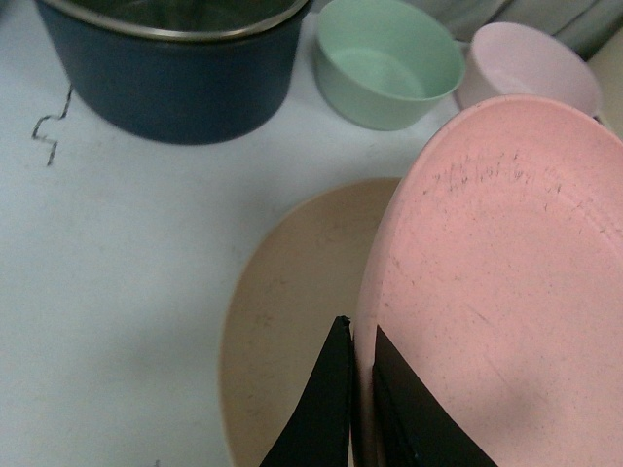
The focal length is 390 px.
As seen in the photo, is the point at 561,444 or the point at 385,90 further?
the point at 385,90

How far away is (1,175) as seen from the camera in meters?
0.223

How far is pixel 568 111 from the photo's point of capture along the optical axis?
156 mm

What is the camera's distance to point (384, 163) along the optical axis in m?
0.292

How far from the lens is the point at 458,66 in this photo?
29.4 centimetres

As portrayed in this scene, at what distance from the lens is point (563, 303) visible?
0.157 meters

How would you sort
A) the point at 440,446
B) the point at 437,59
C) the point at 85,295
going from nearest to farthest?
the point at 440,446, the point at 85,295, the point at 437,59

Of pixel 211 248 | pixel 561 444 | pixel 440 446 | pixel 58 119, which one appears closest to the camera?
pixel 440 446

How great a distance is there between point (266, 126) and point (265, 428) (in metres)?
0.201

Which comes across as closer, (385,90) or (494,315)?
(494,315)

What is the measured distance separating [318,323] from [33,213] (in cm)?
17.1

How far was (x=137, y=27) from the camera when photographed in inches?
7.11

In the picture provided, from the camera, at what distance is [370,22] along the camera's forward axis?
324 mm

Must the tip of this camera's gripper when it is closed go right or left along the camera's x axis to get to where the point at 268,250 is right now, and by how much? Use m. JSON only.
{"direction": "left", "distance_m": 0.031}

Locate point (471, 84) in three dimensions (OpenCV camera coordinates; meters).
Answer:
(0.133, -0.129, 0.321)

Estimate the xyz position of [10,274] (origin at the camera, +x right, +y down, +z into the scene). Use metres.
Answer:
(-0.155, 0.018, 0.198)

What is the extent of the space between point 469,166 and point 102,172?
0.687 ft

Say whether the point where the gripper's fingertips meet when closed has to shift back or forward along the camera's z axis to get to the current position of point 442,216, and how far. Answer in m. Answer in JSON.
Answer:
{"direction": "forward", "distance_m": 0.036}

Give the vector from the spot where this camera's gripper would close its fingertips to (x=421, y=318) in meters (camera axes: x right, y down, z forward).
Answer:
(0.026, 0.004, 0.020)

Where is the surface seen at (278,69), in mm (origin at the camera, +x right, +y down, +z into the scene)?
(-21, -107, 244)

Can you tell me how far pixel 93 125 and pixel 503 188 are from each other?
246mm

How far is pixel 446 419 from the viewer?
6.7 centimetres

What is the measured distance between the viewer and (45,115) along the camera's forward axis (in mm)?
248

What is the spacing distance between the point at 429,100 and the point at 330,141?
0.075 meters

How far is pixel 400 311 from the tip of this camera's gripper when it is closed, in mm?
25

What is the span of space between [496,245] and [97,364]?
0.618 feet

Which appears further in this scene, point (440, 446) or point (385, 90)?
point (385, 90)
